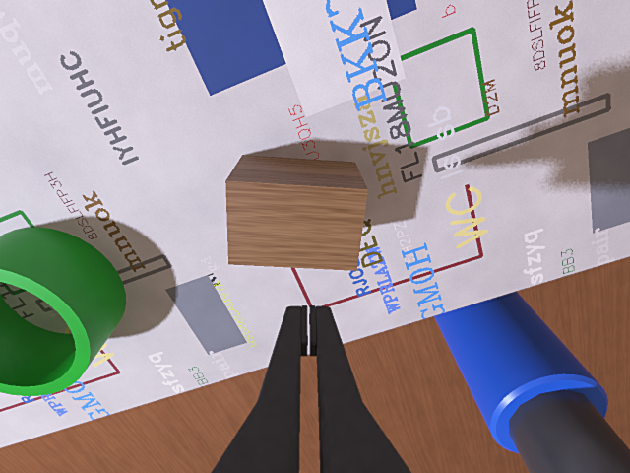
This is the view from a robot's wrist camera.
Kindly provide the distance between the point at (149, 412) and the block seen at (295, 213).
Straight line: 1.279 metres.
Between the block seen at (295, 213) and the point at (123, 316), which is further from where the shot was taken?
The point at (123, 316) is farther.
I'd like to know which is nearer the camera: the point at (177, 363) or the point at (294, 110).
Looks like the point at (294, 110).
